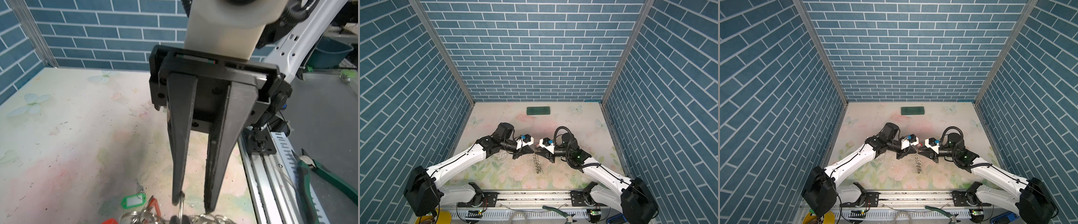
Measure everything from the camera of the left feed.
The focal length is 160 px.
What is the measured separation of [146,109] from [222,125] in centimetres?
41.6

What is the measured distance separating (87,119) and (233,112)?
1.532 ft

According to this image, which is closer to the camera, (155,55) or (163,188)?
(155,55)

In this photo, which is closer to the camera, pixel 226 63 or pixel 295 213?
pixel 226 63

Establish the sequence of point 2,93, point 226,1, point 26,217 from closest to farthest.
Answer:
point 226,1 < point 26,217 < point 2,93

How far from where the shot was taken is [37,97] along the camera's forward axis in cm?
52.2

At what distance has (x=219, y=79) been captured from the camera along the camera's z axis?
11.6 cm

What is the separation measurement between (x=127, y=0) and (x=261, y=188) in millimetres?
642

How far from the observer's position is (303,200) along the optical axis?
11.74 inches

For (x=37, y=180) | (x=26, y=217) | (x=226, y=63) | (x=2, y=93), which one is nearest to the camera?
(x=226, y=63)

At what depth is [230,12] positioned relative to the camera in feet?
0.25

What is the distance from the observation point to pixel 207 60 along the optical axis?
0.415 feet

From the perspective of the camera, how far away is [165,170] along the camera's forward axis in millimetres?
351

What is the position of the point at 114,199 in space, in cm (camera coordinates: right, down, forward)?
(-13.0, 16.4, 30.5)

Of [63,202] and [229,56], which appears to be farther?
[63,202]

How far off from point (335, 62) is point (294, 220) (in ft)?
2.28

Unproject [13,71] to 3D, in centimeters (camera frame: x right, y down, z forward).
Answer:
(-57.1, -12.9, 56.3)

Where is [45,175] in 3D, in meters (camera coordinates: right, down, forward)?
(-0.294, 0.131, 0.335)

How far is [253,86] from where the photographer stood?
0.11m

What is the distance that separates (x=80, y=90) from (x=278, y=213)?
25.56 inches

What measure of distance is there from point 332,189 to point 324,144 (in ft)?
0.42

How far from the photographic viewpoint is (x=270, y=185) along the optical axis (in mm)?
342

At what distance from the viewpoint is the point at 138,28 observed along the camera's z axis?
0.61 meters
